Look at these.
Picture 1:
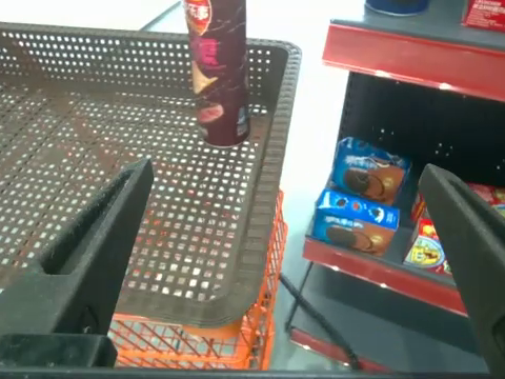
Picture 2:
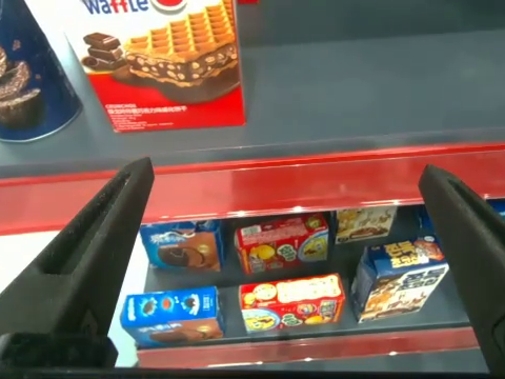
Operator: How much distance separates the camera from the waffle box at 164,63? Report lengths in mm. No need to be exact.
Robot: Around 204 mm
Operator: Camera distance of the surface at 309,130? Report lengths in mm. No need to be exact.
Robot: Around 233 mm
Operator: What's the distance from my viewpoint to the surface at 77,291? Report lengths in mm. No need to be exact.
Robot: Around 75 mm
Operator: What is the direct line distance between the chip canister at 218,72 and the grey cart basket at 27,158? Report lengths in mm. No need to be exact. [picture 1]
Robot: Around 262 mm
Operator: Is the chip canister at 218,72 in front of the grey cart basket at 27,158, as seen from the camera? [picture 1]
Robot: Yes
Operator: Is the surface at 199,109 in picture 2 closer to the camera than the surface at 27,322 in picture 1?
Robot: No
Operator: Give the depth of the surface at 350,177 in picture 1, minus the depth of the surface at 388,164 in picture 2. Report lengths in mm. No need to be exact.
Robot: 483 mm
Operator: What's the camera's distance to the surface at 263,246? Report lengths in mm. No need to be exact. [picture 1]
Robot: Around 241 mm
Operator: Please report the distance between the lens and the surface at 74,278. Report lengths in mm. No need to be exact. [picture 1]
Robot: Around 78 mm
